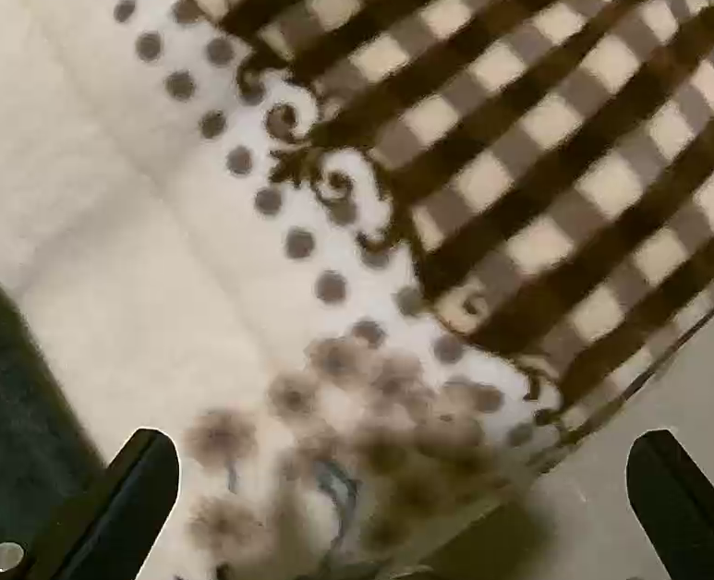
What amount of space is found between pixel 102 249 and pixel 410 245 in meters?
0.120

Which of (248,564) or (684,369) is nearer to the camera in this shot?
(248,564)

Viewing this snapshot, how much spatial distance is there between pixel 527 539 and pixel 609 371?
579mm

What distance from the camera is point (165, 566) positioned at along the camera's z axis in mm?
210

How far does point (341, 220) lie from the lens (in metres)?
0.203

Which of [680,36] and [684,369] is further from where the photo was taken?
[684,369]

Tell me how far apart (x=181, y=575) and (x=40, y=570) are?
16.6 centimetres

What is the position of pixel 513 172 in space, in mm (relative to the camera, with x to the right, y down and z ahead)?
(54, -41, 190)

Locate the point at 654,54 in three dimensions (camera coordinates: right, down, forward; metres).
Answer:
(0.108, -0.087, 0.176)

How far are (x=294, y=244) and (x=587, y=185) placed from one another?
10.6cm

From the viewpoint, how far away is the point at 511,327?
19.1 cm

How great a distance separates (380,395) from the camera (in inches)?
7.83

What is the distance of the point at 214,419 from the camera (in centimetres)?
20.8

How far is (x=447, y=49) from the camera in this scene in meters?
0.195

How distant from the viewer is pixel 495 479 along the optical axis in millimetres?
197

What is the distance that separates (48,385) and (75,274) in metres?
0.047

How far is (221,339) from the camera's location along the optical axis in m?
0.208

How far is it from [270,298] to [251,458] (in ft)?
0.198

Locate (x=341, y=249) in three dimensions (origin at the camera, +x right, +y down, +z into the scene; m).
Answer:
(-0.006, -0.014, 0.203)

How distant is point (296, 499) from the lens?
0.668 feet
